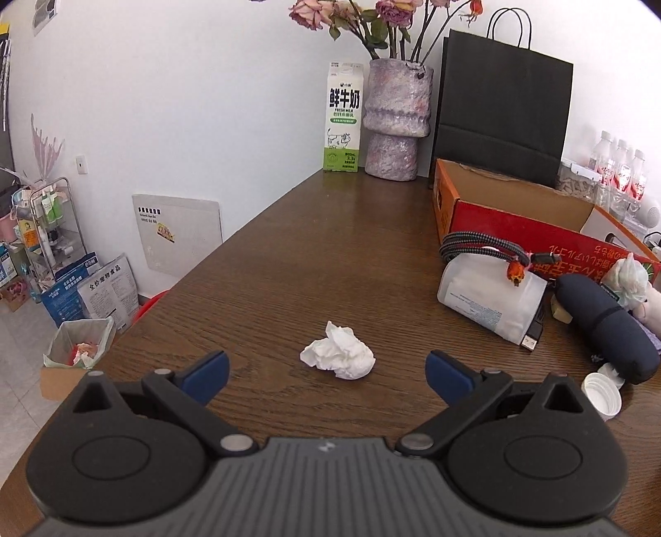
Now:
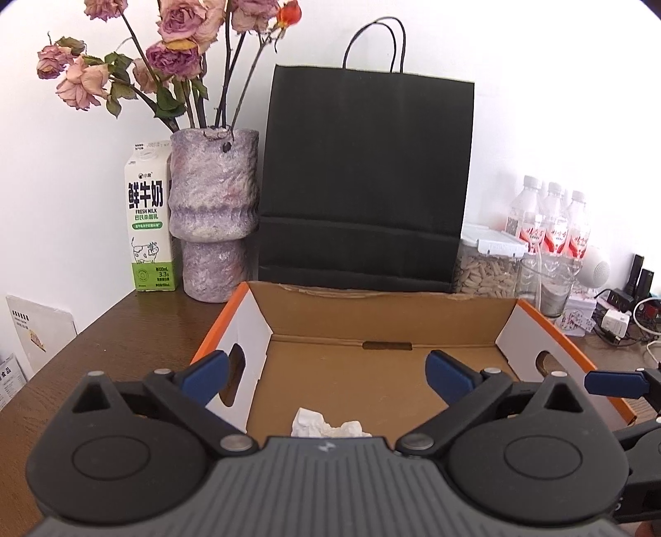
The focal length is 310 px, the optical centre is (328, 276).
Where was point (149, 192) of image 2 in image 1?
[348, 97]
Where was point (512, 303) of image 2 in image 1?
[591, 206]
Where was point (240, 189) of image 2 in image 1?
[424, 104]
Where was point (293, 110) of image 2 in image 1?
[463, 61]
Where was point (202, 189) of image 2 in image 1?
[401, 99]
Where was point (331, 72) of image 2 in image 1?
[485, 40]
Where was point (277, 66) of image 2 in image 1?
[451, 30]
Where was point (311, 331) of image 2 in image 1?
[473, 198]
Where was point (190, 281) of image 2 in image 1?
[377, 163]
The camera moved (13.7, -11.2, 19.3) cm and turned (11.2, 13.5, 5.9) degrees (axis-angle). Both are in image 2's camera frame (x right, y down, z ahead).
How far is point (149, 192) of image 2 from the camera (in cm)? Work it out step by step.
In image 1: (348, 97)
Lens distortion: too large to triangulate
Depth by eye: about 37.9 cm
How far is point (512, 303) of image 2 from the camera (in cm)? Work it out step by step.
In image 1: (591, 206)
Lens distortion: too large to triangulate
Depth by eye: about 32.6 cm
